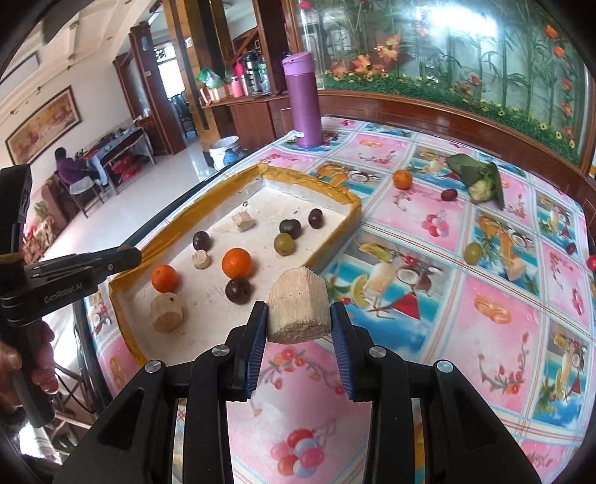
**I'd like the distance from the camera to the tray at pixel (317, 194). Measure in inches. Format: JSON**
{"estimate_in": 12}

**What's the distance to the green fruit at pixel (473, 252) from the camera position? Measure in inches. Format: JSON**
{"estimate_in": 8}

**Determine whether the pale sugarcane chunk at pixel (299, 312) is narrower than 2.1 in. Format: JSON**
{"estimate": true}

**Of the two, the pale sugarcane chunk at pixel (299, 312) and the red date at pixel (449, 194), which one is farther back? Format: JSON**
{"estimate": "red date"}

